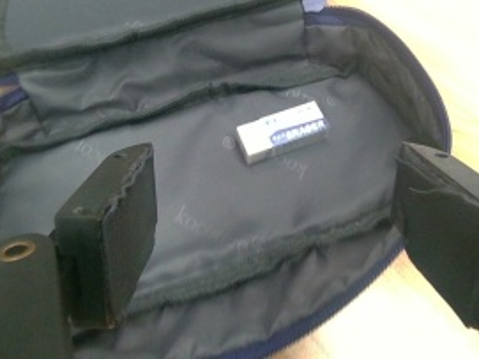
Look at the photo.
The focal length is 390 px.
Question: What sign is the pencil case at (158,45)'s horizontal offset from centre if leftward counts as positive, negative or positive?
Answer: positive

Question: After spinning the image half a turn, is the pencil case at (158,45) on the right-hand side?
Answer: yes

